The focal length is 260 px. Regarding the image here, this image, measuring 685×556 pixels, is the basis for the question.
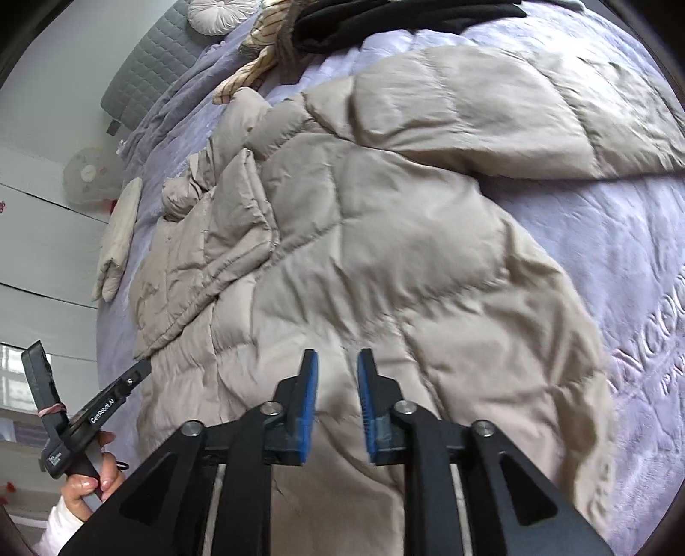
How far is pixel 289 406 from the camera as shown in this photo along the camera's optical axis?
0.082 m

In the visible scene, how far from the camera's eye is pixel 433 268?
13.5 centimetres

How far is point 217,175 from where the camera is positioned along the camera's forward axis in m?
0.288

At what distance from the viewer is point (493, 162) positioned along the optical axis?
0.398 ft

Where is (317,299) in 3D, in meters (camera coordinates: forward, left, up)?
(0.167, 0.013, -0.007)

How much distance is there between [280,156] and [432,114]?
14.6 cm

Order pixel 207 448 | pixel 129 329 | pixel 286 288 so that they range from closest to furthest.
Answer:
1. pixel 207 448
2. pixel 286 288
3. pixel 129 329

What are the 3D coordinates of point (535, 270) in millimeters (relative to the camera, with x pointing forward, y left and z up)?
(107, -103, 10)

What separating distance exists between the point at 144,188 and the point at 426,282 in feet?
3.329

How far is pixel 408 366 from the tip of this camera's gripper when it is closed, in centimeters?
3.6

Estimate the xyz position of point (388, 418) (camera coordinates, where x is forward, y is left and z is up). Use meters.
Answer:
(0.075, -0.016, -0.041)

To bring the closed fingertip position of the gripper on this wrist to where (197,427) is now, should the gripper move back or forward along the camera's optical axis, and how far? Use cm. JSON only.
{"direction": "back", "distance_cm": 6.5}

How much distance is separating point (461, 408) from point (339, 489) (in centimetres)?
8.5

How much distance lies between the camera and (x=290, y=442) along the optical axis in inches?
2.63

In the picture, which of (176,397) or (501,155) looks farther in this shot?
(176,397)

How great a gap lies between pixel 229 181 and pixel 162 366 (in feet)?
0.852

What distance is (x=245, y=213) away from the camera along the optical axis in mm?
224

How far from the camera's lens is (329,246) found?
166 mm

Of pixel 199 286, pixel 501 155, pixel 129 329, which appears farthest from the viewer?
pixel 129 329

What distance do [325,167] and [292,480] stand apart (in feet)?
0.753

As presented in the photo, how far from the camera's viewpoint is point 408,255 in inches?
5.54

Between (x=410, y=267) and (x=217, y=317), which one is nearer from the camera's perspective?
(x=410, y=267)

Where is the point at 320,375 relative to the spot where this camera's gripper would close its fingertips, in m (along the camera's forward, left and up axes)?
(0.024, 0.012, -0.016)

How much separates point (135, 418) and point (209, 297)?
1.384ft

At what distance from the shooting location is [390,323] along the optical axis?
14.3 cm

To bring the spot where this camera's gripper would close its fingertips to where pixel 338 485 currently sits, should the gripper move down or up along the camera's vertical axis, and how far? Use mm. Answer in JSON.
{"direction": "down", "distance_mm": 79}

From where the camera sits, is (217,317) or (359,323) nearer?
(359,323)
